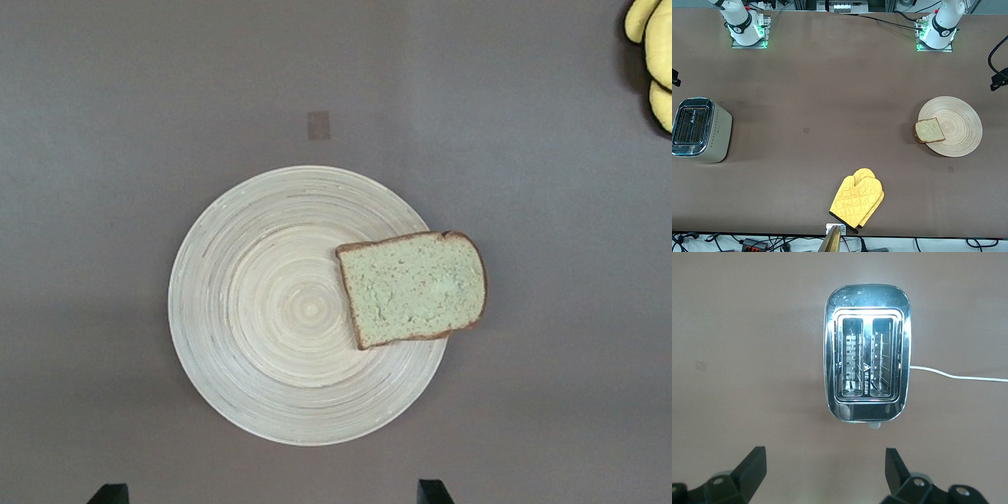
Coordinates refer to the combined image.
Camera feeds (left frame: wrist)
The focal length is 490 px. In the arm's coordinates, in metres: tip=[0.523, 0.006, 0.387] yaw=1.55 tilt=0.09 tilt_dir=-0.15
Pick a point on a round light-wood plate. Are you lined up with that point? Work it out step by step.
Round light-wood plate: at (265, 313)
Going straight down, the gripper lands at: (301, 301)
Gap right in the picture ≈ -0.041 m
Gap up in the picture ≈ -0.014 m
Picture right, in the arm's axes = (cos(yaw), sin(yaw)) = (cos(1.55), sin(1.55)) = (0.021, 1.000)
Picture up, in the arm's axes = (-sin(yaw), cos(yaw)) = (-1.000, 0.021)
Move = gap right × picture right + gap up × picture up = -0.041 × (0.021, 1.000) + (-0.014) × (-1.000, 0.021) = (0.013, -0.041) m
Target = tip + move = (0.523, 0.006) + (0.013, -0.041) = (0.536, -0.035) m
Distance to move = √(0.013² + (-0.041)²) = 0.043 m
Lined up (within 0.02 m)? 0.043 ≥ 0.02, so no
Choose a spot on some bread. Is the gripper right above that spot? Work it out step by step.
Bread: at (412, 288)
Going straight down, the gripper lands at: (301, 301)
Gap right in the picture ≈ 0.114 m
Gap up in the picture ≈ 0.018 m
Picture right, in the arm's axes = (cos(yaw), sin(yaw)) = (cos(1.55), sin(1.55)) = (0.021, 1.000)
Picture up, in the arm's axes = (-sin(yaw), cos(yaw)) = (-1.000, 0.021)
Move = gap right × picture right + gap up × picture up = 0.114 × (0.021, 1.000) + 0.018 × (-1.000, 0.021) = (-0.016, 0.114) m
Target = tip + move = (0.523, 0.006) + (-0.016, 0.114) = (0.507, 0.120) m
Distance to move = √((-0.016)² + 0.114²) = 0.115 m
Lined up (within 0.02 m)? 0.115 ≥ 0.02, so no
